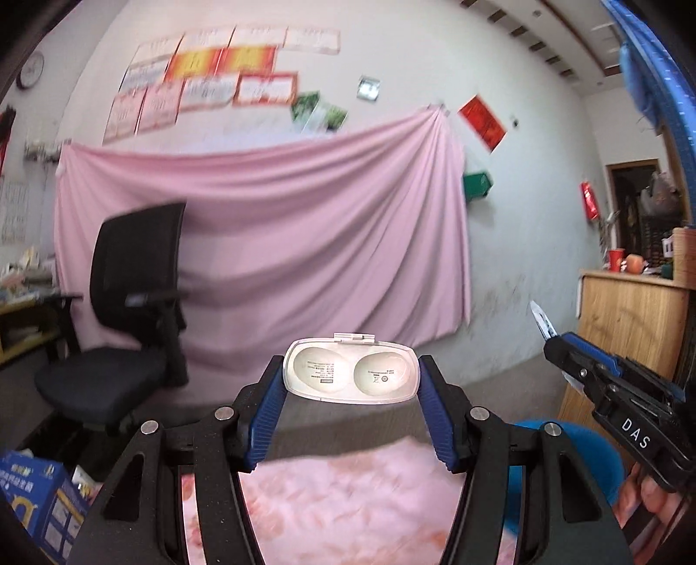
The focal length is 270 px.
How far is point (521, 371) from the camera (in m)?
1.434
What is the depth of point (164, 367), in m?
0.555
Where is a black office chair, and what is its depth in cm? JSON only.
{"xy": [131, 313], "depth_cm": 67.6}
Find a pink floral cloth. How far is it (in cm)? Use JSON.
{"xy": [348, 500], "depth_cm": 23.1}
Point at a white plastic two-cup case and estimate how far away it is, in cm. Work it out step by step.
Pixel: (351, 375)
Edges: (349, 404), (352, 333)
Size in pixels = √((352 − 349)² + (404 − 333)²) = 71 px
Real size ≈ 2.9 cm
Distance = focal length × real size ÷ size in pixels = 270 × 2.9 ÷ 71 = 11.0 cm
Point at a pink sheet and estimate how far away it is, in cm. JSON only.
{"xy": [283, 244], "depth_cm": 95.0}
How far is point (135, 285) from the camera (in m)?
0.660
